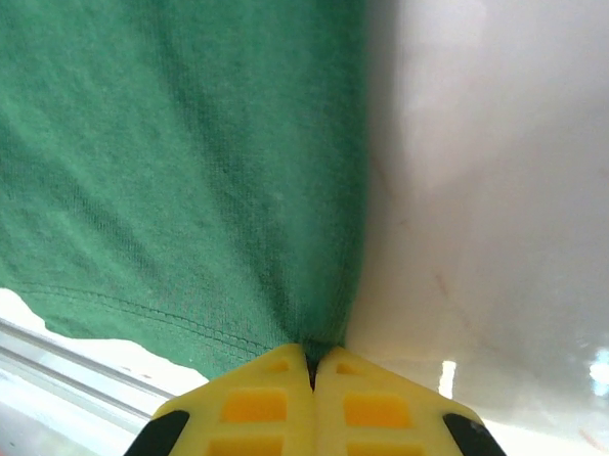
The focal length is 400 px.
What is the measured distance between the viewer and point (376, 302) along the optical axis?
88 millimetres

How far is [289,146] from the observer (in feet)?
0.251

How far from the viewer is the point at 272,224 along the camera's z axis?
88 mm

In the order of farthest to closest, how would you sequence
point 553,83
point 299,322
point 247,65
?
point 299,322, point 247,65, point 553,83

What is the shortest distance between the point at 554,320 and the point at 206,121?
0.076 metres

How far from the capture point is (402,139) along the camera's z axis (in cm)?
6.6

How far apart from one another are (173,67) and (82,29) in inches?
0.93

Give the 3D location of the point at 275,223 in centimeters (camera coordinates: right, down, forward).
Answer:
(-0.6, -0.1, 8.7)

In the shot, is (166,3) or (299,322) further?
(299,322)

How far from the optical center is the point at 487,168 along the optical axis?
60 millimetres

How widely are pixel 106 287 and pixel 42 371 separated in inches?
5.29

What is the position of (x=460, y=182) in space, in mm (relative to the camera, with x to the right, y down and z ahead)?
(25, -7, 64)

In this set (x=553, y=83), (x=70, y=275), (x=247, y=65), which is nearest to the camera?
(x=553, y=83)

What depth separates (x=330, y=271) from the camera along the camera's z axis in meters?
0.088

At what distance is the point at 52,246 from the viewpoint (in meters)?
0.141

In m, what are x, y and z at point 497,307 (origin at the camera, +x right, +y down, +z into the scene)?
(0.036, 0.015, 0.073)

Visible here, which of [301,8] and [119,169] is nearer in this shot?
[301,8]

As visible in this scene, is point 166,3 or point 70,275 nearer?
point 166,3

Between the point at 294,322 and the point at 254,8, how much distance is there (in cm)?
6.8

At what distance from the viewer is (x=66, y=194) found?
0.121 m

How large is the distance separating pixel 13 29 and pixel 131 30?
36mm

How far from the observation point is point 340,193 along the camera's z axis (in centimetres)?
7.8

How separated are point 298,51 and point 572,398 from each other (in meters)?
0.085
